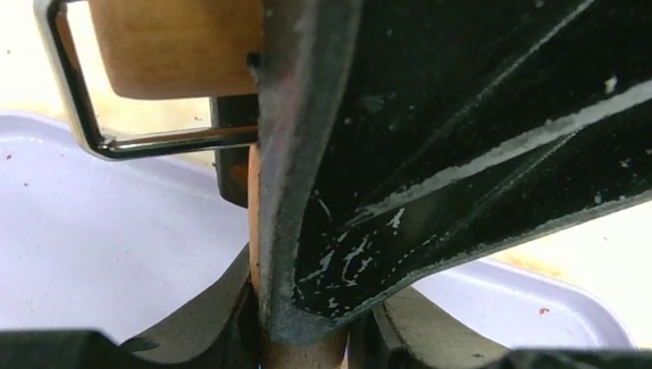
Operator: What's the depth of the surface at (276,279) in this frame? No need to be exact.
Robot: approximately 0.07 meters
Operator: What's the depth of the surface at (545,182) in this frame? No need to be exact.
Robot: approximately 0.07 meters
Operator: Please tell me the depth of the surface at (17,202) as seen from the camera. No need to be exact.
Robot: approximately 0.19 meters
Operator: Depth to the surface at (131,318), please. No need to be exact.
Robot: approximately 0.19 meters
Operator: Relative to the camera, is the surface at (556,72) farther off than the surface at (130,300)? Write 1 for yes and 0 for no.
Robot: 0
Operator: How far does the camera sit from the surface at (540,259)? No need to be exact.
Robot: approximately 0.23 meters
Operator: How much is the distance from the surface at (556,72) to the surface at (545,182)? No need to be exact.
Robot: approximately 0.02 meters
